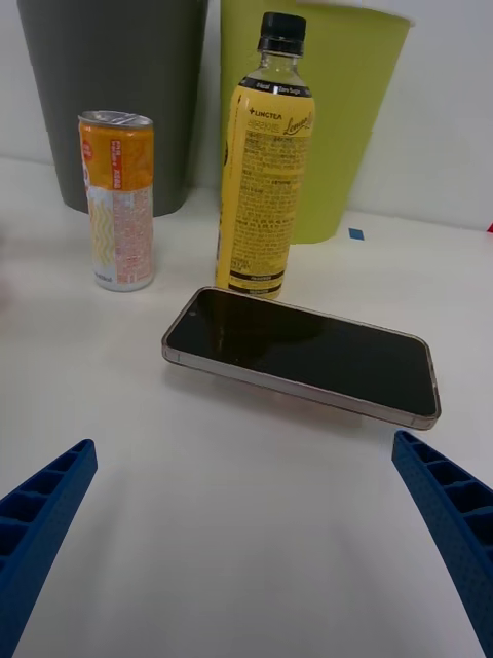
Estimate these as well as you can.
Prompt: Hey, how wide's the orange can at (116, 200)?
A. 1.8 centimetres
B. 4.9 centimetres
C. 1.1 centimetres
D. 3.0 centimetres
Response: B

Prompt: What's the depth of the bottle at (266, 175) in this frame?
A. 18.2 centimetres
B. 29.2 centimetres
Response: B

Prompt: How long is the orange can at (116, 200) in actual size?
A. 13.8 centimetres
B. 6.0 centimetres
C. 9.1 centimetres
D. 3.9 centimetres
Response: A

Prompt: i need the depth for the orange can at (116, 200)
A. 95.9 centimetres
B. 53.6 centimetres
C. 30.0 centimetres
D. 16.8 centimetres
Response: C

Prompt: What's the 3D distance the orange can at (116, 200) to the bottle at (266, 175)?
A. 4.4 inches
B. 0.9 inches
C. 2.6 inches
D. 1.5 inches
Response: A

